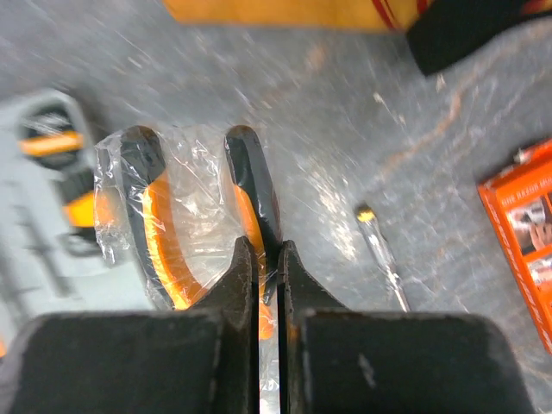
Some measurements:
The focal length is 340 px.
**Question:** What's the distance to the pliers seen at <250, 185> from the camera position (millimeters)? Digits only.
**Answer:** 130

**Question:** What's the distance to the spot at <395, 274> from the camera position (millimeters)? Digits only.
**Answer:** 283

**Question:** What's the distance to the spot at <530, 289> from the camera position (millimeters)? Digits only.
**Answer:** 272

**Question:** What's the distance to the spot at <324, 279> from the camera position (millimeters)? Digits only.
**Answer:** 288

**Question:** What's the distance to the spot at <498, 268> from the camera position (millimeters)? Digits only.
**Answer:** 286

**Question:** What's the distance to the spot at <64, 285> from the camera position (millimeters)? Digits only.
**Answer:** 275

